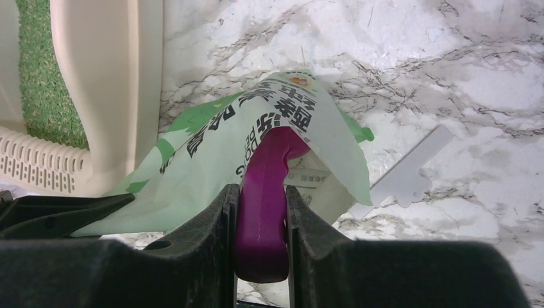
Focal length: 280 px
How far is the magenta plastic scoop from where the picture was taken in inches? Format: JSON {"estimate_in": 4.1}
